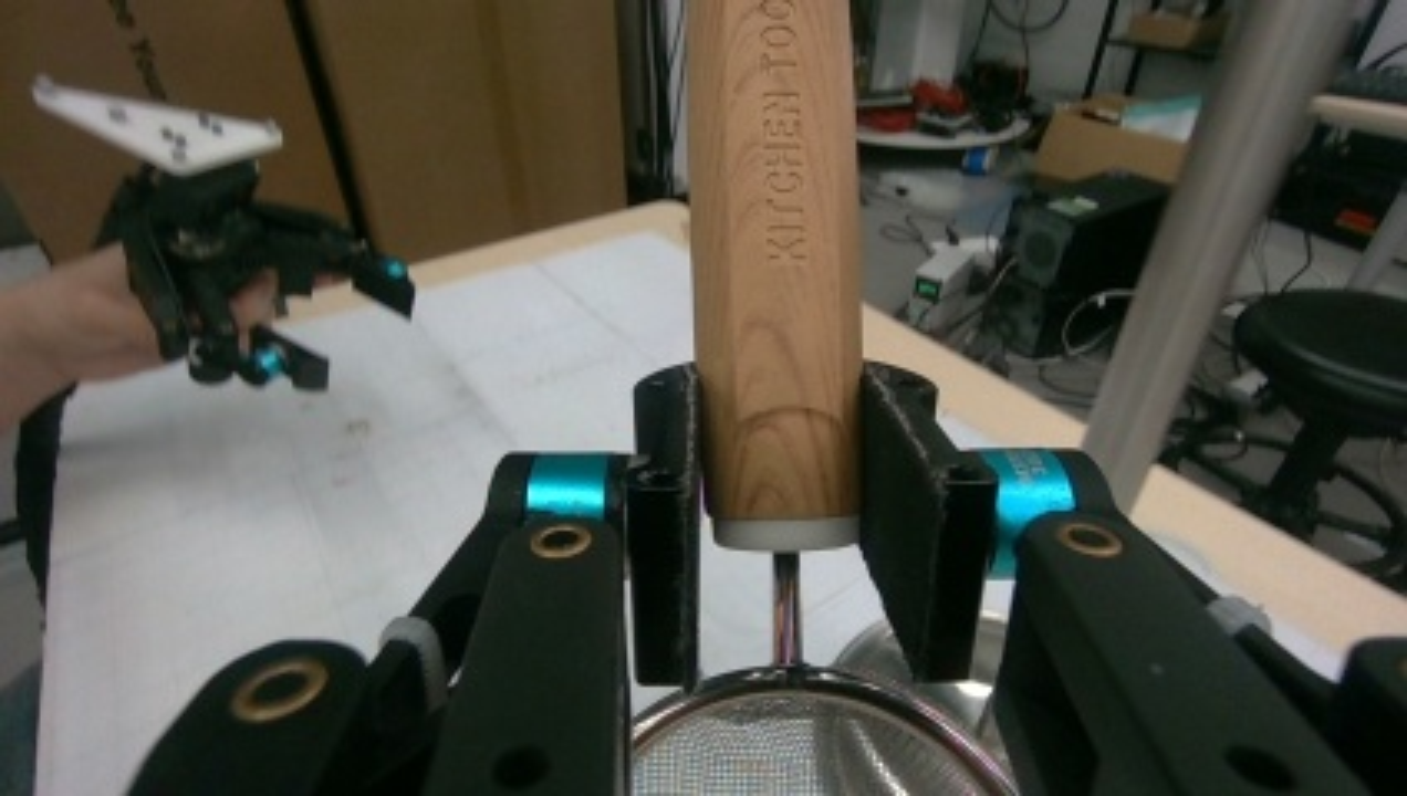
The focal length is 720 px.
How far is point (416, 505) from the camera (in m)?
0.43
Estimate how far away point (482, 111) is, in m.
1.78
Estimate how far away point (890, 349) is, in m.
0.57
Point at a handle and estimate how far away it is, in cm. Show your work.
Pixel: (774, 184)
Edge pixels: (695, 276), (858, 272)
Size in pixels = sqrt((858 - 695)^2 + (276 - 272)^2) = 163 px
Actual size: about 2.4 cm
Depth = focal length * actual size / size in pixels = 720 * 2.4 / 163 = 10.6 cm
